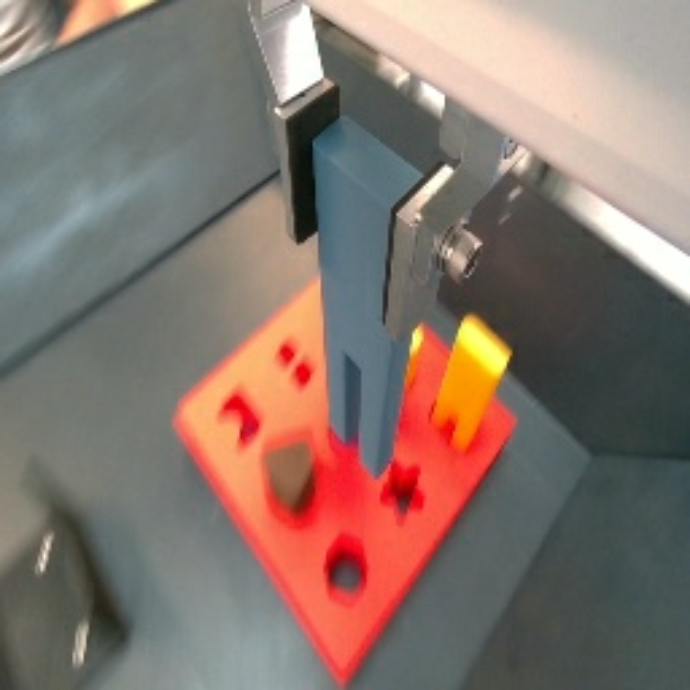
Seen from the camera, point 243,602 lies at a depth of 14.6 in.
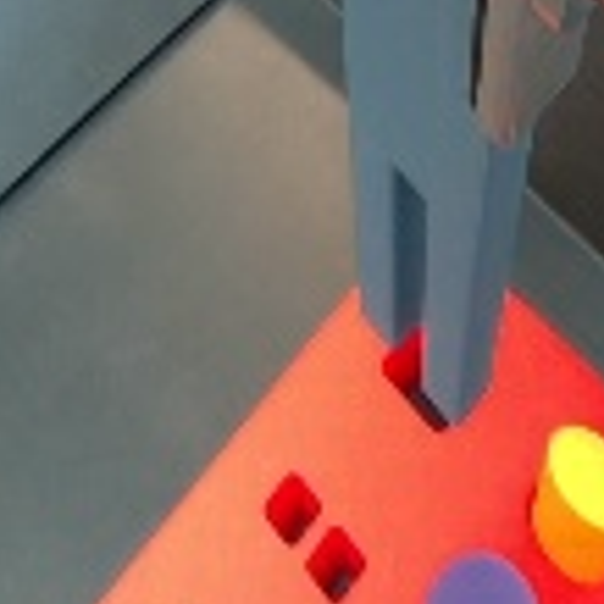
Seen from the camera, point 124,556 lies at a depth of 16.4 in.
